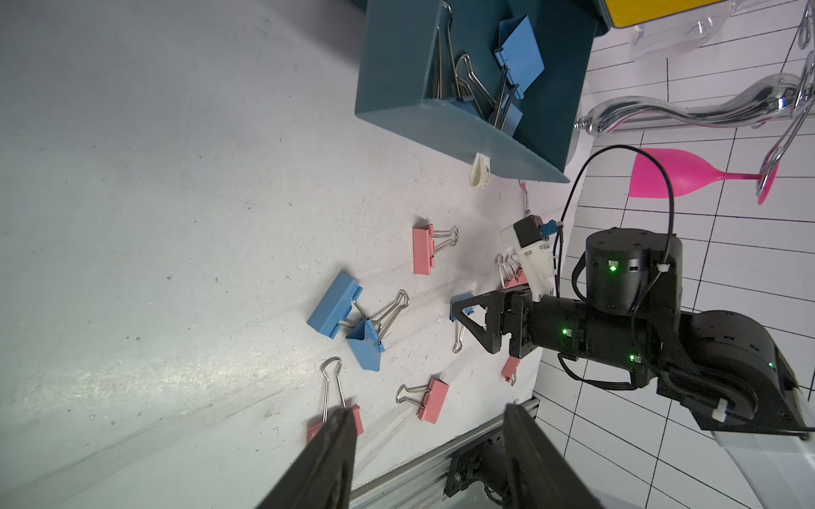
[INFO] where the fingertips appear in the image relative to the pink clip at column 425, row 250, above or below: below
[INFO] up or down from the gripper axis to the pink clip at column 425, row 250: down
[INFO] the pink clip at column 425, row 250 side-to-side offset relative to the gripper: right 0.6 centimetres
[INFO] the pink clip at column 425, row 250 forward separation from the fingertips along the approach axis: 22.7 centimetres
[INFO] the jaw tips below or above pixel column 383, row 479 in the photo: above
